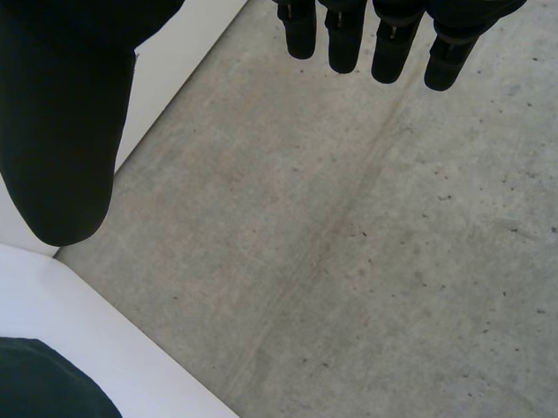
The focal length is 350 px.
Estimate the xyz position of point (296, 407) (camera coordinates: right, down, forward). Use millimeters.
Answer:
(31, 364, 634)

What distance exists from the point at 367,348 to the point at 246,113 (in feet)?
2.040

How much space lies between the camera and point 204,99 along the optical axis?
957mm

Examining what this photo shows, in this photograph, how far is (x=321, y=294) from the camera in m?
0.694

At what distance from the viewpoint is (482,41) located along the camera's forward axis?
80.8 centimetres

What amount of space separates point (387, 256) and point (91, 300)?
633mm

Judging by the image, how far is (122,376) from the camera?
52.1cm

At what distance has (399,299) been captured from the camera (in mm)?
656

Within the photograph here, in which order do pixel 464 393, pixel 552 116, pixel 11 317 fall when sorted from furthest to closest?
1. pixel 552 116
2. pixel 464 393
3. pixel 11 317

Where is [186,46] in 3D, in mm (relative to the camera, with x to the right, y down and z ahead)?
(-255, -450, 949)

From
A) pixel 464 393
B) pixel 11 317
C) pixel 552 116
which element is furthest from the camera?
pixel 552 116

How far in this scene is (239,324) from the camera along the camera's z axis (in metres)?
0.714

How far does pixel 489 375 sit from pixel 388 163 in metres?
0.432

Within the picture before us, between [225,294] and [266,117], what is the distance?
0.446 m

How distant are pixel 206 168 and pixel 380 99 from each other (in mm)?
455

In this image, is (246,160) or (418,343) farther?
(246,160)

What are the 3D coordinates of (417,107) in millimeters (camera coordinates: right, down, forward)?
(314, -232, 789)

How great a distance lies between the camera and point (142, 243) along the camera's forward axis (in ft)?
2.759

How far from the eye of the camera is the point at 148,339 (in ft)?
2.427

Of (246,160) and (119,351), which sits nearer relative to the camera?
(119,351)

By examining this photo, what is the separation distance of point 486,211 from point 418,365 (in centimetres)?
32.0

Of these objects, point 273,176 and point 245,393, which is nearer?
point 245,393

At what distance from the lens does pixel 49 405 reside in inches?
11.22
